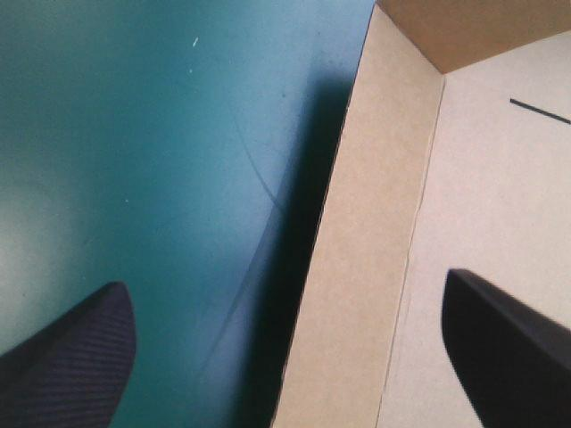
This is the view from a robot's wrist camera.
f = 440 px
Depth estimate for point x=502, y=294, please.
Its depth is about 10.1 cm.
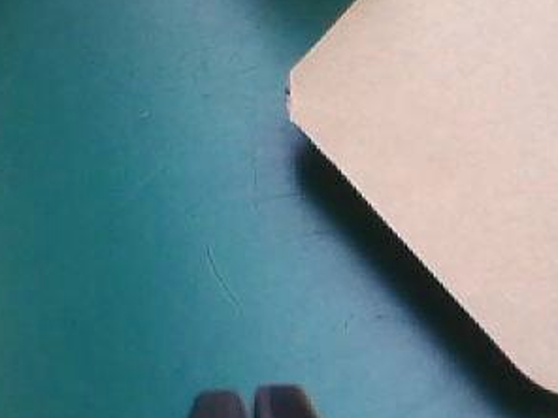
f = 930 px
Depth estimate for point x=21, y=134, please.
Its depth is about 27.4 cm.
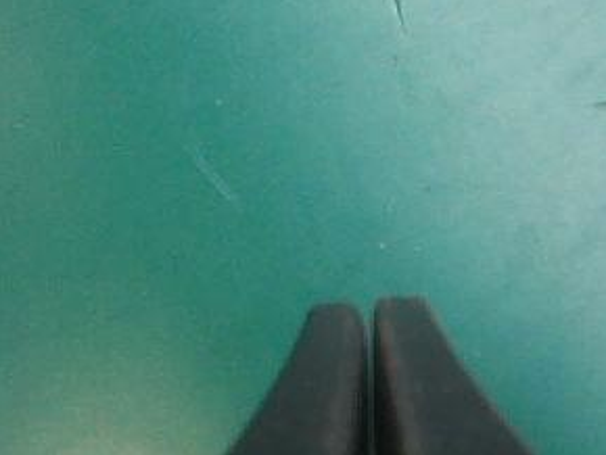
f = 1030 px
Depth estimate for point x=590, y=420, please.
Its depth is about 19.0 cm.
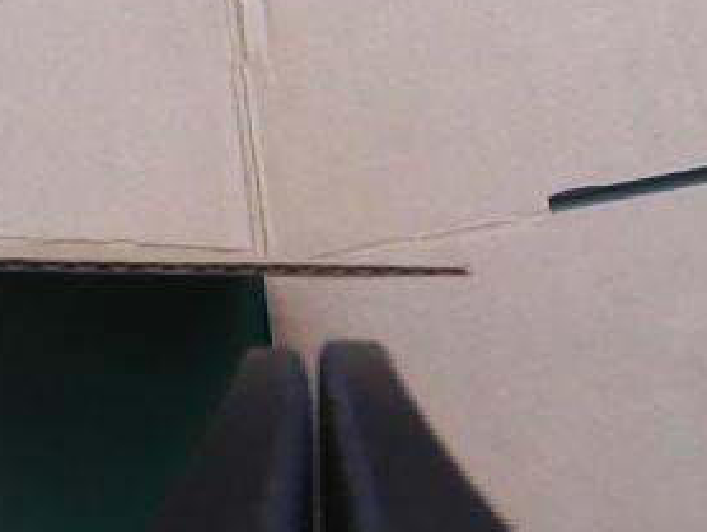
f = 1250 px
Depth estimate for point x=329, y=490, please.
Its depth is about 9.9 cm.
